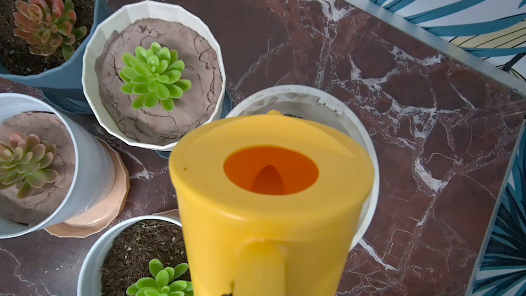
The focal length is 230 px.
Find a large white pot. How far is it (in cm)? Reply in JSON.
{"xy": [302, 102], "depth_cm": 23.0}
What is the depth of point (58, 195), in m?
0.249
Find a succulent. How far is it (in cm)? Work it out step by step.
Pixel: (151, 73)
Endpoints: (121, 90), (184, 68)
Span in pixels = √((184 - 121)² + (90 - 68)²) = 67 px
Physical span ≈ 6.3 cm
Distance = focal length × physical span / span in pixels = 230 × 6.3 / 67 = 21.6 cm
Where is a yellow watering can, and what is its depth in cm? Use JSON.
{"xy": [277, 214], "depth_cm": 7.5}
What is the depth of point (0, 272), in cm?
32.7
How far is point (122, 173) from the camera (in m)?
0.336
